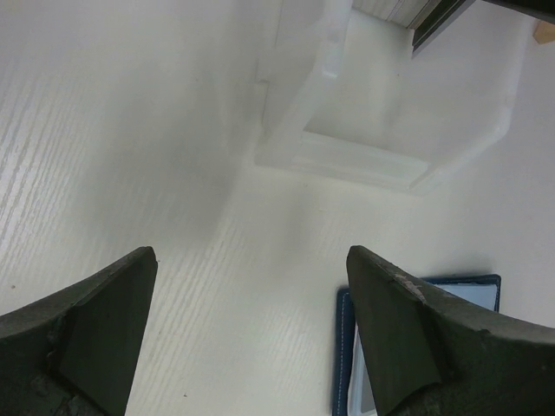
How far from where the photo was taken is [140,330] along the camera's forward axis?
0.126m

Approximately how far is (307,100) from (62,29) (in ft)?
0.415

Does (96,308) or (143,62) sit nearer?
(96,308)

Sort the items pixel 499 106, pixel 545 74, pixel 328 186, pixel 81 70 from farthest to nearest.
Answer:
pixel 545 74, pixel 328 186, pixel 499 106, pixel 81 70

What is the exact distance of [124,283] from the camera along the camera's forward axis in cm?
11.1

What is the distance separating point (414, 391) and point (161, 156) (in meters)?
0.169

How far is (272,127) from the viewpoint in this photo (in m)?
0.230

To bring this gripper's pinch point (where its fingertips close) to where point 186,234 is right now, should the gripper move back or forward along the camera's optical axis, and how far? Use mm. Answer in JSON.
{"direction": "forward", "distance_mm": 70}

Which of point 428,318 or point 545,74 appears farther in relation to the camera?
point 545,74

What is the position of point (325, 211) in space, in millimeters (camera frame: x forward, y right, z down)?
(258, 32, 3)

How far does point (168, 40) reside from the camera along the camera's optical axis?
20.1 centimetres

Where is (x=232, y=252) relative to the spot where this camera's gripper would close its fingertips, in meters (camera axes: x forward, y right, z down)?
(0.085, -0.017, 0.009)

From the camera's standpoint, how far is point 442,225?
0.307 metres

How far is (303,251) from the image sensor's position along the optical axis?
25.5 cm

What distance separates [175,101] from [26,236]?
0.347ft

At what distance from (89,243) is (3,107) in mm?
79

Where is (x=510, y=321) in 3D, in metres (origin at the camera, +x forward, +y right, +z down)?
(0.080, 0.048, 0.024)

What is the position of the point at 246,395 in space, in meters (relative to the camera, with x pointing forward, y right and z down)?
(0.251, -0.021, 0.127)

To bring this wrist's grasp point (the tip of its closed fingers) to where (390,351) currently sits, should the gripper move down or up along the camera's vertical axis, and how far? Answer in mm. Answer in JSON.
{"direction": "down", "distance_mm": 20}

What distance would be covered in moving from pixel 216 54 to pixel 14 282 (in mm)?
164

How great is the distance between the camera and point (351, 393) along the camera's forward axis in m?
0.275

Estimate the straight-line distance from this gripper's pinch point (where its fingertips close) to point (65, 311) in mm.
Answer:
77

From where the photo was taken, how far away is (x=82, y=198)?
0.193 metres

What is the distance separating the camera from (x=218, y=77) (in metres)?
0.215

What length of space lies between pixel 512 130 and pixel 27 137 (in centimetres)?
35.8

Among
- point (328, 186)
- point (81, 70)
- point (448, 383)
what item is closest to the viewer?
point (448, 383)

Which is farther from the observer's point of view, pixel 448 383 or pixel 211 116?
pixel 211 116
